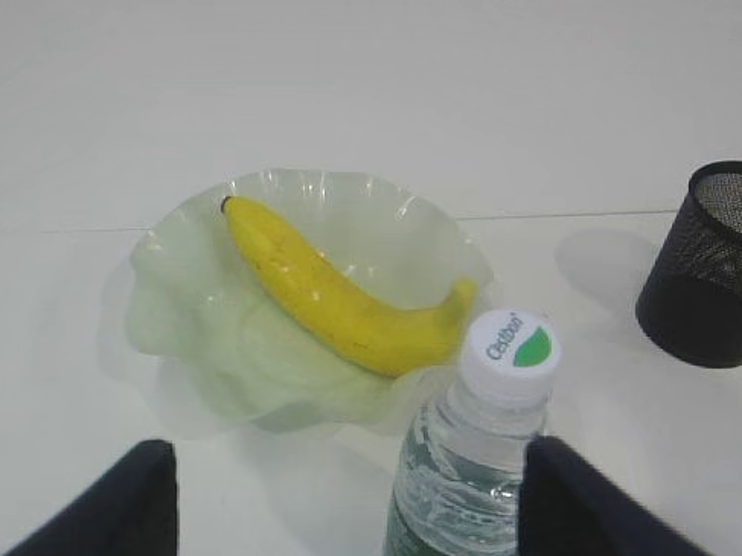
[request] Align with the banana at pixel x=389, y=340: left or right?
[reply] right
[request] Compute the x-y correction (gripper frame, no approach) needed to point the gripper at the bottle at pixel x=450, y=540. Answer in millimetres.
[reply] 41 right, 119 down
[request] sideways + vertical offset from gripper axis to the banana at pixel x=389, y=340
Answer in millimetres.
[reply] 27 right, 107 down
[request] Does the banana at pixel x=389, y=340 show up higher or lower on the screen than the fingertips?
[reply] higher
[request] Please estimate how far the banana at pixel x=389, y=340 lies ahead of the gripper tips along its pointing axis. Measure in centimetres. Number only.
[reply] 29
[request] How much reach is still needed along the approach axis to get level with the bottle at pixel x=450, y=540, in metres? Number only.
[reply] 0.13
